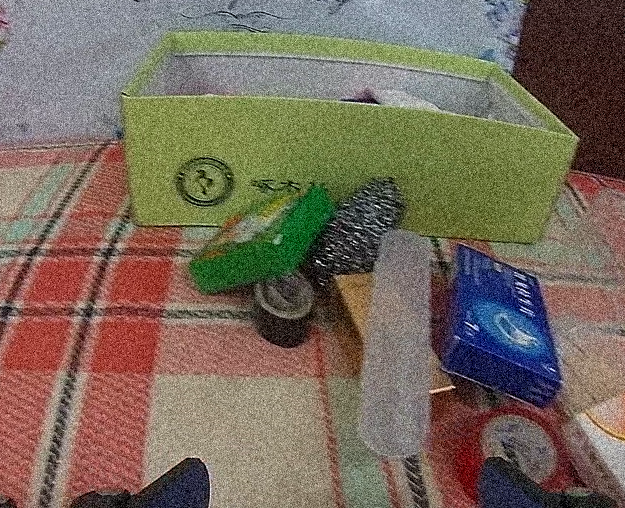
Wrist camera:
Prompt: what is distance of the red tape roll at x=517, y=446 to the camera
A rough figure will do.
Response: About 20 centimetres.

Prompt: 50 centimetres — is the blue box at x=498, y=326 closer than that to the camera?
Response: Yep.

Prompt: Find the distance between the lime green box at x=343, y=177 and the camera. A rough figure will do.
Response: About 31 centimetres.

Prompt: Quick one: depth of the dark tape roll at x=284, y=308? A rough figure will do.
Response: About 25 centimetres.

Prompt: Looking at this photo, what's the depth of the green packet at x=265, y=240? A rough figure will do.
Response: About 24 centimetres.

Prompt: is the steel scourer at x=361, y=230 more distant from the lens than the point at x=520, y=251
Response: Nope.

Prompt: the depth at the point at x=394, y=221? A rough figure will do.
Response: About 30 centimetres.

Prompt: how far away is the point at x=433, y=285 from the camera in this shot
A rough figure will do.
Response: About 30 centimetres.

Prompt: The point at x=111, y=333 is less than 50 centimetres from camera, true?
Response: Yep.

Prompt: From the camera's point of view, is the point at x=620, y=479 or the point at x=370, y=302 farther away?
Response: The point at x=370, y=302.

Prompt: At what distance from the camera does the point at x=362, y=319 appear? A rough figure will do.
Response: About 24 centimetres.

